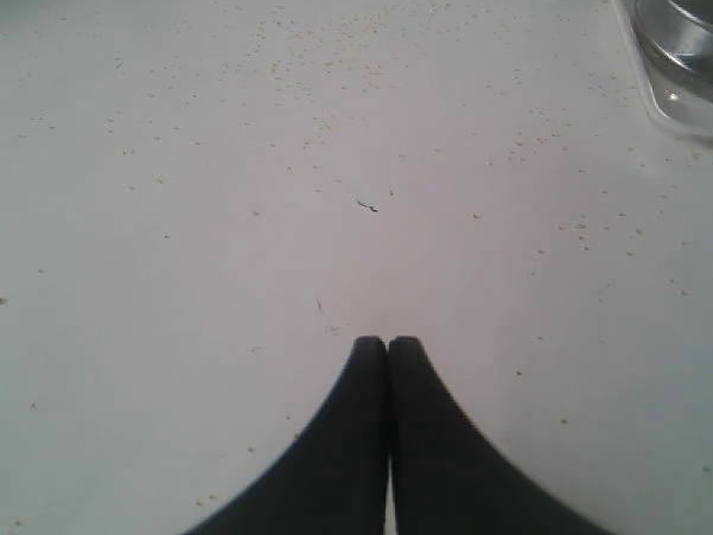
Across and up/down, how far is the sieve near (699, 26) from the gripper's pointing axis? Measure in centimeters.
18.1 to the right, 5.9 up
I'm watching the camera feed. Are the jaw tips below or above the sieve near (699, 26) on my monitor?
below
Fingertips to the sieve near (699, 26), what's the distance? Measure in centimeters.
31.7
